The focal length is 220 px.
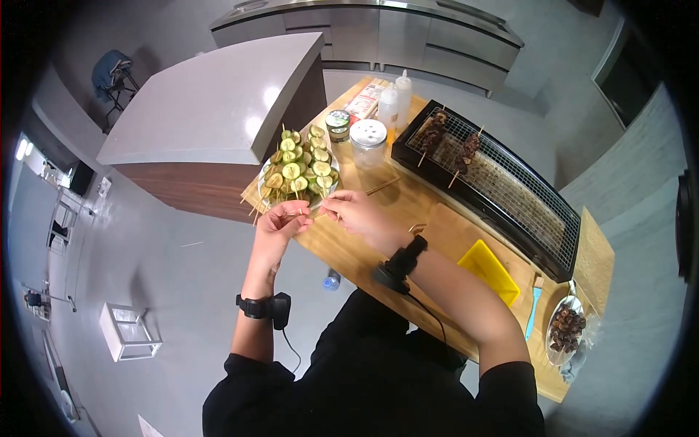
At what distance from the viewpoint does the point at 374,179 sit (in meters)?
0.543

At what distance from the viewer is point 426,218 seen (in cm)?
50.2

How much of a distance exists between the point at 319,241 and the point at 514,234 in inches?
18.63

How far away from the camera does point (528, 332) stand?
1.300ft

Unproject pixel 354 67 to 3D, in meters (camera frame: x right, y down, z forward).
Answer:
(0.025, -1.546, 1.770)

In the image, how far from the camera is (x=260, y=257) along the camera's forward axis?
0.362 m

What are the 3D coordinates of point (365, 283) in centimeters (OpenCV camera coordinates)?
(2.9, 12.0, 46.4)

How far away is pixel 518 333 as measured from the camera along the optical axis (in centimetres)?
23.4

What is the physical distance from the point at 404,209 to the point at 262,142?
387 millimetres

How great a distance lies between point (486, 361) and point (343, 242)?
36.9 cm

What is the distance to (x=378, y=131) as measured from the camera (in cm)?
47.1

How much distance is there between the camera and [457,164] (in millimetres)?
462

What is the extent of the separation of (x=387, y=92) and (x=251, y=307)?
526 millimetres

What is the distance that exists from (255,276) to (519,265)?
0.599 meters

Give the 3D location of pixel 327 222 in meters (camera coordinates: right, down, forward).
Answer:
(-0.054, -0.009, 0.510)

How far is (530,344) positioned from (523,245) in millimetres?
277

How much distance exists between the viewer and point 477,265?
433mm

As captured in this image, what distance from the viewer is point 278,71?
5.182 feet
